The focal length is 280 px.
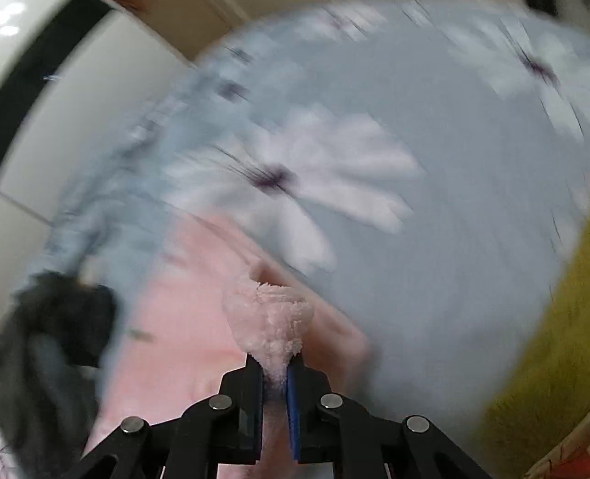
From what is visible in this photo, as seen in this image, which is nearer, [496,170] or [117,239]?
[496,170]

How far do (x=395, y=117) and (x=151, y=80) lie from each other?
1.28 meters

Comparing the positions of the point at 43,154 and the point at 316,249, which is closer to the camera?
the point at 316,249

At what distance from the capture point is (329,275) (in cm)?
18.7

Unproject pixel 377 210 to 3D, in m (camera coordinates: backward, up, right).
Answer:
(-0.189, 0.021, 0.057)

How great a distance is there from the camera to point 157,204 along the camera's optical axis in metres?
0.40

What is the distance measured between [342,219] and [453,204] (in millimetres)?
80

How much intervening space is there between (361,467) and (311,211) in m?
0.19

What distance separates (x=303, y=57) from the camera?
0.37m

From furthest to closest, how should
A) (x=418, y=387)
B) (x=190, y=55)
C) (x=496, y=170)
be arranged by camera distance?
(x=190, y=55) > (x=496, y=170) > (x=418, y=387)

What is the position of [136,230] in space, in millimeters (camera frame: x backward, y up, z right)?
(-418, 21, -262)

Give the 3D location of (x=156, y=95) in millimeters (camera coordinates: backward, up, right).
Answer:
(-1090, 702, -624)

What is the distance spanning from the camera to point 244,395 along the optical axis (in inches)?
3.06

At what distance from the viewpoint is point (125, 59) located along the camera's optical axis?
914 mm

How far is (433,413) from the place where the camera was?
0.11 m

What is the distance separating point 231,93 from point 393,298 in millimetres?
437

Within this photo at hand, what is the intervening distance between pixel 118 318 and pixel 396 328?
0.37m

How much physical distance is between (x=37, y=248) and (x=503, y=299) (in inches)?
65.78

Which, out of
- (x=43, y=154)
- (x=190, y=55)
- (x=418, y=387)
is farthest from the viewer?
(x=190, y=55)

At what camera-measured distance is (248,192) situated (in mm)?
268

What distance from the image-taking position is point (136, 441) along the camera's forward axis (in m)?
0.05

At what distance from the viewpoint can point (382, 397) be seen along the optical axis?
13.3 centimetres

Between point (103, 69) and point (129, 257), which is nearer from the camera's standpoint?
point (129, 257)
